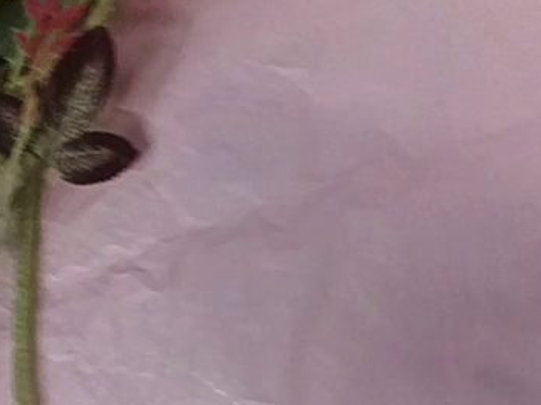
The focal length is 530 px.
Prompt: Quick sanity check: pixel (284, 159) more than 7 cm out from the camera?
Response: yes

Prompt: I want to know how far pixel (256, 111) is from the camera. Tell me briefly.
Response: Somewhere near 18.2 cm.

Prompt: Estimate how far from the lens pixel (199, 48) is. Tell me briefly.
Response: It's 19.5 cm away.

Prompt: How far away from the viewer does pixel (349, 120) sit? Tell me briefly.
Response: The camera is 17.5 cm from pixel (349, 120).

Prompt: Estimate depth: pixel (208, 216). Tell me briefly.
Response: 17.6 cm or so.

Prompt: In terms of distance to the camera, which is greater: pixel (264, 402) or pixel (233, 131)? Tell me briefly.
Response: Pixel (233, 131) sits farther back.

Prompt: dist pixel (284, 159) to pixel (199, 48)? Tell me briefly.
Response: Close to 5.8 cm.

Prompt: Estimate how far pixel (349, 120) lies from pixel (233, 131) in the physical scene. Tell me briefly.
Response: Straight line: 3.9 cm.

